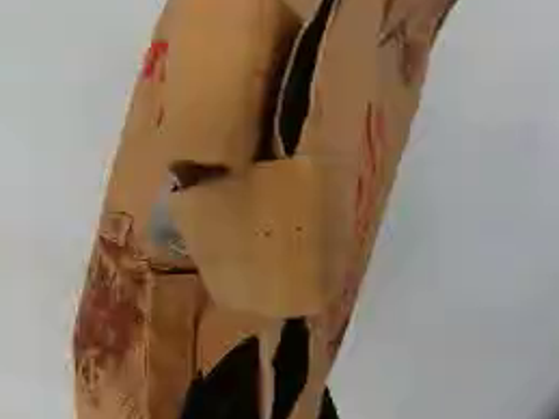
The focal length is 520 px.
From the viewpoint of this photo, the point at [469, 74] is 49.8 cm away.
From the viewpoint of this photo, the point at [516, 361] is 55.0 cm away.
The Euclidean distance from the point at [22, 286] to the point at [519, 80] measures 53.7 cm.
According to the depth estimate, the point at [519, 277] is 53.3 cm from the camera.
